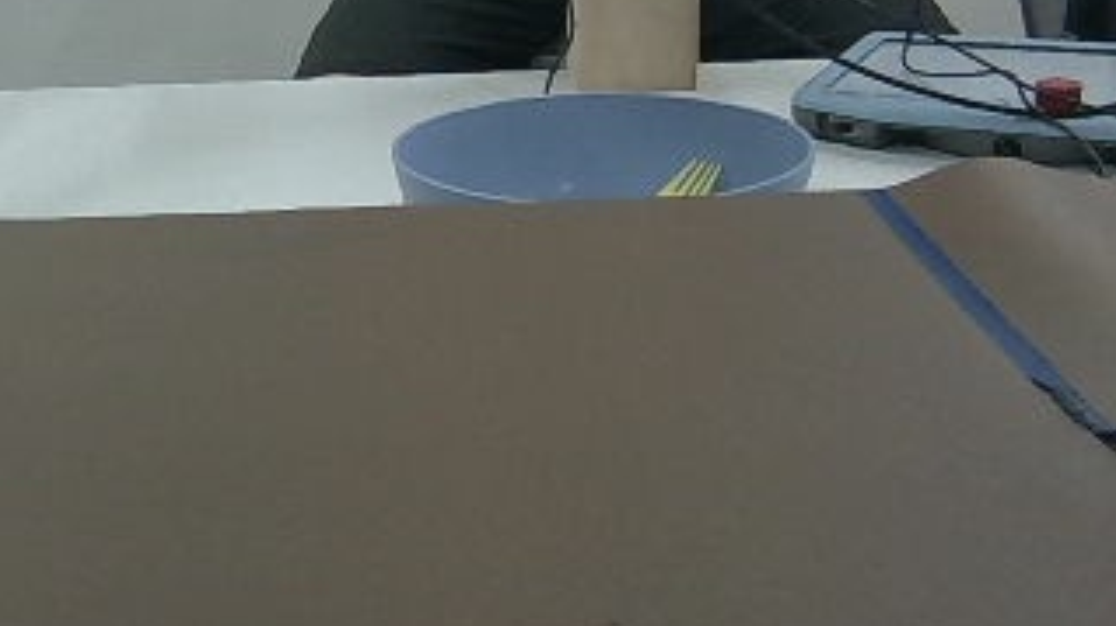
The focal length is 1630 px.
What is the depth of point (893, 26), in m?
1.444
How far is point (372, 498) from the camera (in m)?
0.431
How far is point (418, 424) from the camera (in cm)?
47.2
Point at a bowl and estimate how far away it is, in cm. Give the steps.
Position in the image: (571, 148)
Edges: (393, 153), (805, 138)
Size in the image = √((805 - 393)² + (153 - 138)²) = 412 px
Actual size ≈ 19.7 cm
Distance from the camera = focal length × actual size / size in the image = 1630 × 19.7 / 412 = 77.9 cm
